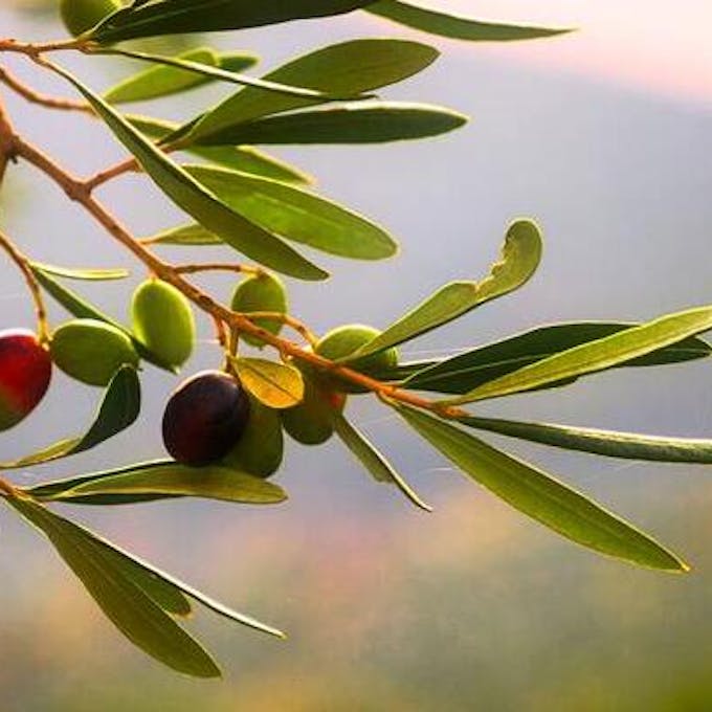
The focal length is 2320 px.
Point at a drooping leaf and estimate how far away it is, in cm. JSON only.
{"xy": [541, 495], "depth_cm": 41.5}
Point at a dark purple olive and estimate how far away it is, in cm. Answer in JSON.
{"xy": [205, 418], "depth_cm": 41.3}
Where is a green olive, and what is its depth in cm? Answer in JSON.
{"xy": [163, 321], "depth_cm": 45.0}
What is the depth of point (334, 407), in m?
0.422
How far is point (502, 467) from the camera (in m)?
0.417
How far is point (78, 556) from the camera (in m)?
0.423
